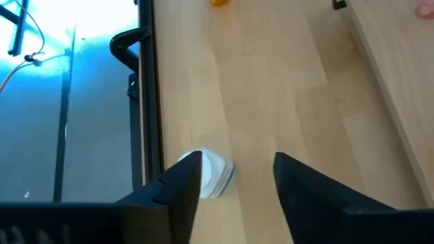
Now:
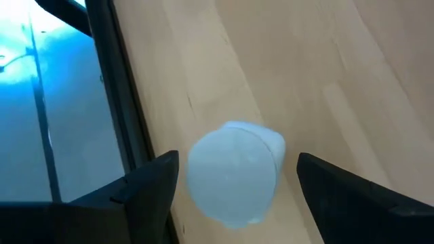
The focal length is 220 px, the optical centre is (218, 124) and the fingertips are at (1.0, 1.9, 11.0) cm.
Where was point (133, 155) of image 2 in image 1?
[152, 162]
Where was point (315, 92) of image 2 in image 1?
[263, 141]
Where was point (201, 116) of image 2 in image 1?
[196, 143]
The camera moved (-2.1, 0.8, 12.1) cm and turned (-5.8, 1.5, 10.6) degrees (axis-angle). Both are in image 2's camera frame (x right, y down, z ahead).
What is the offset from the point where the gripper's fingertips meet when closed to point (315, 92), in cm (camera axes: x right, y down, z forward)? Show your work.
In image 1: (263, 141)
Lens distortion: small
With the camera's turn undone = (263, 141) rotated by (5.8, -1.5, -10.6) degrees = (257, 111)
Disparity in x = 257 - 315 = -58 px
Pixels from centre = 257 - 218 = 39 px
Depth = (focal length · move right - pixels from centre · move ahead) / disparity = (220 · (-2.1) - 39 · 12.1) / (-58) = (-462 - 471.9) / (-58) = -933.9 / (-58) = 16.1 cm
Right of the camera = (x - centre x) · depth / focal length = (315 - 218) · 16.1 / 220 = 7.1 cm
Down from the camera = (y - centre y) · depth / focal length = (92 - 124) · 16.1 / 220 = -2.3 cm
From the fingertips = (right, down, depth) - fingertips = (7.1, -2.3, 16.1) - (1.0, 1.9, 11.0) = (6.1, -4.2, 5.1) cm
Between the fingers? no
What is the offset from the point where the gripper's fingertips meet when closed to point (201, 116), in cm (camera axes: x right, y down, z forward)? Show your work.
In image 1: (196, 143)
Lens distortion: small
With the camera's turn undone = (196, 143) rotated by (5.8, -1.5, -10.6) degrees = (192, 125)
Disparity in x = 192 - 201 = -9 px, too small to triangulate
Estimated depth ≈ 18.1 cm
Right of the camera = (x - centre x) · depth / focal length = (201 - 218) · 18.1 / 220 = -1.4 cm
Down from the camera = (y - centre y) · depth / focal length = (116 - 124) · 18.1 / 220 = -0.7 cm
From the fingertips = (right, down, depth) - fingertips = (-1.4, -0.7, 18.1) - (1.0, 1.9, 11.0) = (-2.4, -2.6, 7.1) cm
Between the fingers? no
